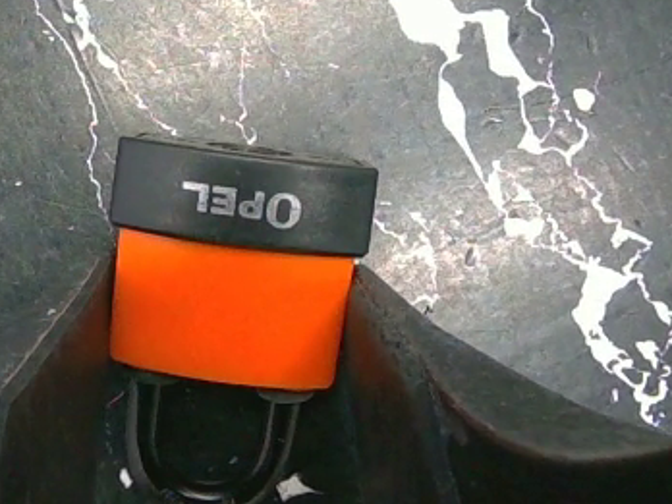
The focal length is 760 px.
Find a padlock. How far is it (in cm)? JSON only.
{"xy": [240, 236], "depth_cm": 12.7}
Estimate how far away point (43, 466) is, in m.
0.091
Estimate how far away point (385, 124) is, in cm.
15.1
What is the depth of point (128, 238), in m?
0.133
